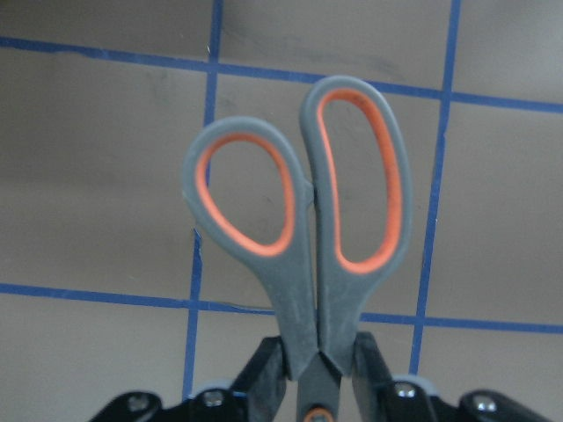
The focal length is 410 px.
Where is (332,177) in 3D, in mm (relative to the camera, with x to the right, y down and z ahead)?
(18, -12, 143)

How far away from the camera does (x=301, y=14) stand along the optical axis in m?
0.417

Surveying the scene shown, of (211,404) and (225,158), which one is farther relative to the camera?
(225,158)

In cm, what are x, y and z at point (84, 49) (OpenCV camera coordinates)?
(-19.9, -16.4, 40.9)

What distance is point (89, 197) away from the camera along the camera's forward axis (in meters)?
0.423

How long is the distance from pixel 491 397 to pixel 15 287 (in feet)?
1.525

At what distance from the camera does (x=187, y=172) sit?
14.1 cm

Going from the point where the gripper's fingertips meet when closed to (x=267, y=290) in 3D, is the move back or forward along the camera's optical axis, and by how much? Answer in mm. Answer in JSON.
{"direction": "back", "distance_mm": 22}

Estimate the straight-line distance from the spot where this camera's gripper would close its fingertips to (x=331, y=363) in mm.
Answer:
21

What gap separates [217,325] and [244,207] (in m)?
0.131

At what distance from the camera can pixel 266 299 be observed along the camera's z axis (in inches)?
17.32

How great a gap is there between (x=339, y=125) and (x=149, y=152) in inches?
7.84

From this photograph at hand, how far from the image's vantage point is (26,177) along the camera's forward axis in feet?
1.374

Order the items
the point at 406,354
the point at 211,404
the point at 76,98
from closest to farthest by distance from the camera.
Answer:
1. the point at 211,404
2. the point at 76,98
3. the point at 406,354

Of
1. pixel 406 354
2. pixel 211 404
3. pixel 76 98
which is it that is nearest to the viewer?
pixel 211 404

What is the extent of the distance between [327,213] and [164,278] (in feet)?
1.094

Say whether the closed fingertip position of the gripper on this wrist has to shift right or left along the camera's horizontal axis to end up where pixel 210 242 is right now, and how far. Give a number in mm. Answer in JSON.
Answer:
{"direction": "left", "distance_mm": 88}

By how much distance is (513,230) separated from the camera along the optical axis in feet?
1.456

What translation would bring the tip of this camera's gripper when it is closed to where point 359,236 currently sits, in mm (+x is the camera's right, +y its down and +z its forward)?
(70, -31, 278)

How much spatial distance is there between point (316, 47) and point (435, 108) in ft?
0.458

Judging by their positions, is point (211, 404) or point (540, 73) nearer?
point (211, 404)

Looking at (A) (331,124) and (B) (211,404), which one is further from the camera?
(A) (331,124)

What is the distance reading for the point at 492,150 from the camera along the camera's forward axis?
436 mm

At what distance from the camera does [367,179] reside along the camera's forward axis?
0.433 metres

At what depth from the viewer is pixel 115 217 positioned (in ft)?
1.399

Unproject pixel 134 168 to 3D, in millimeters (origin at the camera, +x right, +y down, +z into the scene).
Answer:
(-154, -46, 423)

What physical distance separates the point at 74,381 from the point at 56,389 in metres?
0.021
